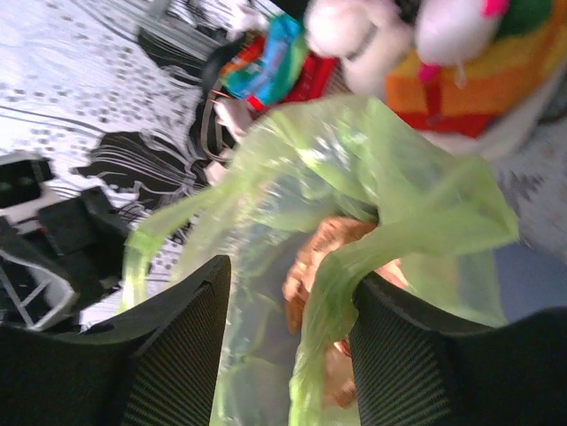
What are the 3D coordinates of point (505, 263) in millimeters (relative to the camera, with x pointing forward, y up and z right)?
(401, -53, 260)

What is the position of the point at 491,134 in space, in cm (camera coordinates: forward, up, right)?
(41.5, 10.2, 25.2)

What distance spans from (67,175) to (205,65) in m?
0.40

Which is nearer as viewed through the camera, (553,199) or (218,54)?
(553,199)

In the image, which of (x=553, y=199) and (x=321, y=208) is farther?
(x=553, y=199)

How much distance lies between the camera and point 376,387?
90 millimetres

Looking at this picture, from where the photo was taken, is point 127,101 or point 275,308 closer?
point 275,308

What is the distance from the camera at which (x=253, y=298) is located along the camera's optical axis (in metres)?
0.33

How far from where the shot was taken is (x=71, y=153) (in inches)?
30.00

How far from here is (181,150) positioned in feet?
2.95

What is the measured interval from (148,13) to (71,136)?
343 millimetres

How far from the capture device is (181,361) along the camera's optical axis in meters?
0.08

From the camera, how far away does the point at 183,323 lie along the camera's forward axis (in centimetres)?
8.4

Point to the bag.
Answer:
(371, 169)

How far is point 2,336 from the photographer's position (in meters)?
0.04

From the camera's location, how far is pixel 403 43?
0.56 metres

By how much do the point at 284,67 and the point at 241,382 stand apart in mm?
600

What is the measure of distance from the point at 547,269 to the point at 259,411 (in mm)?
330
